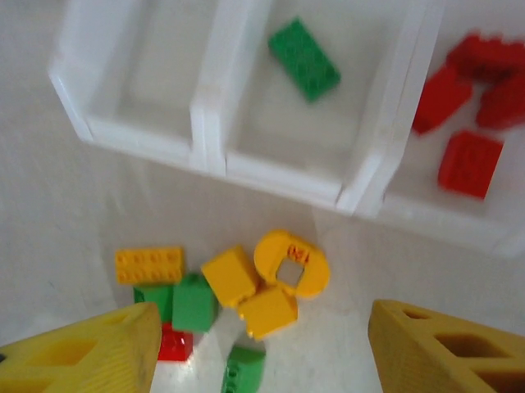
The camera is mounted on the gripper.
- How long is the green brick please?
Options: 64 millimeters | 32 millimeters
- 64 millimeters
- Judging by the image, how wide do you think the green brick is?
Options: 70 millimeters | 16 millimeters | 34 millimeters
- 34 millimeters
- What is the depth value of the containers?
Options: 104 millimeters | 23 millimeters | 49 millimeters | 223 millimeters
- 223 millimeters
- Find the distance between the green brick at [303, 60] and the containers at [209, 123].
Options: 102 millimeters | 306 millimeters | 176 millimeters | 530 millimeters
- 102 millimeters
